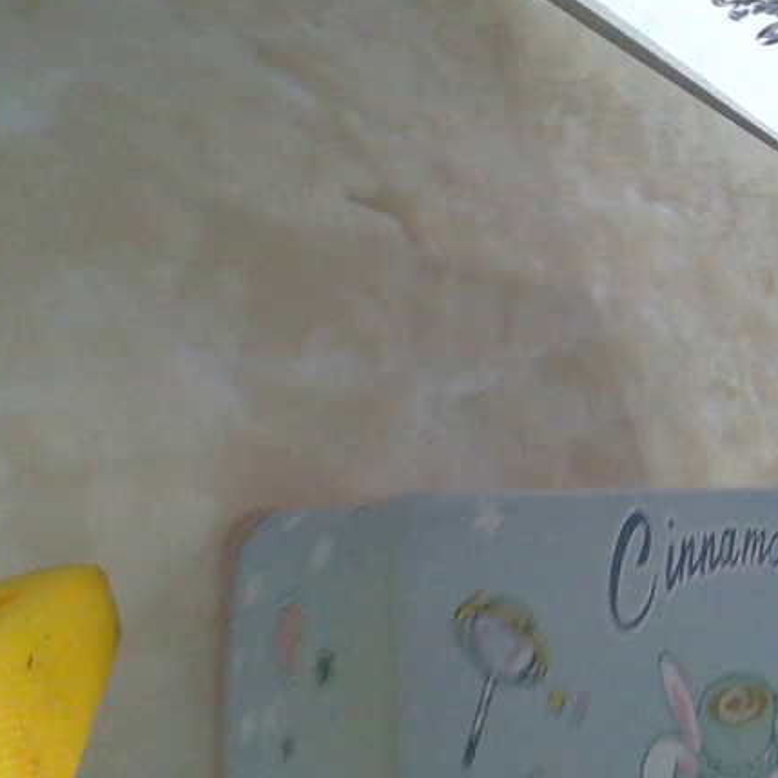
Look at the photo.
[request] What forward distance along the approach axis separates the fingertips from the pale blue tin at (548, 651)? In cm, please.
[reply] Approx. 1.9 centimetres.
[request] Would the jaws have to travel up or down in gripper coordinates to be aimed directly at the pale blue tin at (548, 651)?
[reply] Move the gripper down.
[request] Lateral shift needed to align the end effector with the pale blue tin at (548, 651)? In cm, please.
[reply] 1.4 centimetres right, more or less.
